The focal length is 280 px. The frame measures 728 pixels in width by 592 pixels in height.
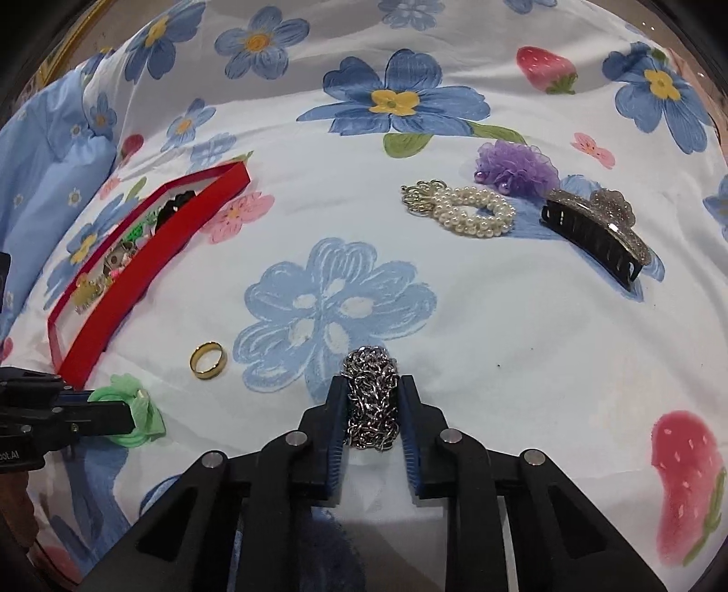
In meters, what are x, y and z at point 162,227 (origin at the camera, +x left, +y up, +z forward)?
(0.186, 0.076, 0.192)

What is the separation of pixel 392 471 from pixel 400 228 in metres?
0.146

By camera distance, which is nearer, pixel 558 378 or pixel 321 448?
pixel 321 448

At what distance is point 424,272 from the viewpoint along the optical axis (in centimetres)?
15.7

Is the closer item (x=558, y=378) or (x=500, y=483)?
(x=500, y=483)

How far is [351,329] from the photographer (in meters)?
0.142

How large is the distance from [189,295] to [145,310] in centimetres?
4.9

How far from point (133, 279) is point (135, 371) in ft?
0.293

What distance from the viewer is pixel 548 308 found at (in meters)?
0.132

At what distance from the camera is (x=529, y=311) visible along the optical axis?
0.132 meters

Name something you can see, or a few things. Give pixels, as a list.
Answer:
- purple mesh flower [517,166]
- pearl bracelet [469,212]
- bunched silver chain [371,401]
- blue pillow [41,173]
- gold ring [208,360]

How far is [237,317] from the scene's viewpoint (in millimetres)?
157

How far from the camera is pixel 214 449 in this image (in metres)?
0.104

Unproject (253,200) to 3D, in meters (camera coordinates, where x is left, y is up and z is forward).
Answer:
(0.114, 0.110, 0.243)

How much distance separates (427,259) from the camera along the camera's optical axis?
163 millimetres

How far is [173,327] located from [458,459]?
187 mm

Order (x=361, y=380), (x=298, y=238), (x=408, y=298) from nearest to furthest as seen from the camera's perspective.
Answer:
(x=361, y=380)
(x=408, y=298)
(x=298, y=238)

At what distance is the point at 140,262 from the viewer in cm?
17.8
